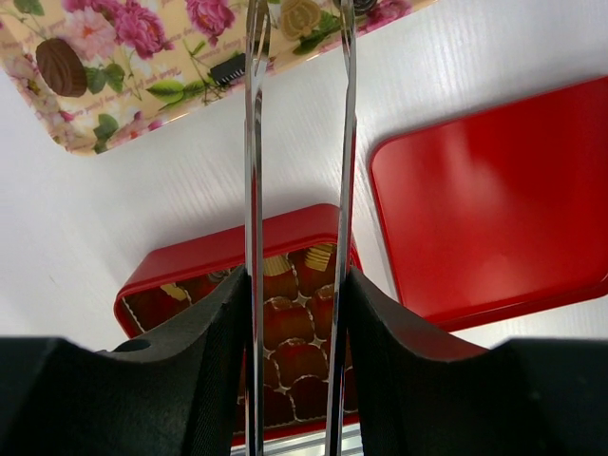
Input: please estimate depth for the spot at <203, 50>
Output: 24.4 centimetres
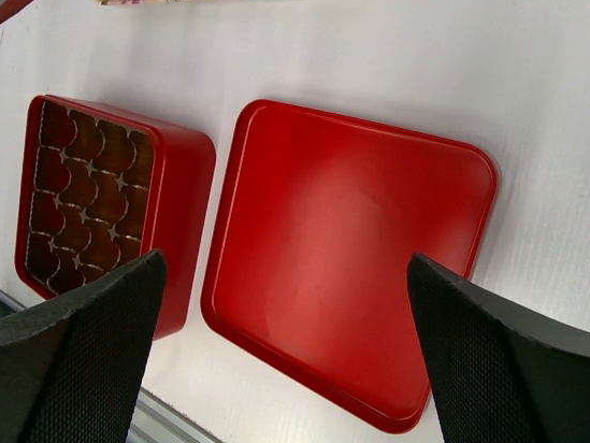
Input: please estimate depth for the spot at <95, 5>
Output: 40.8 centimetres
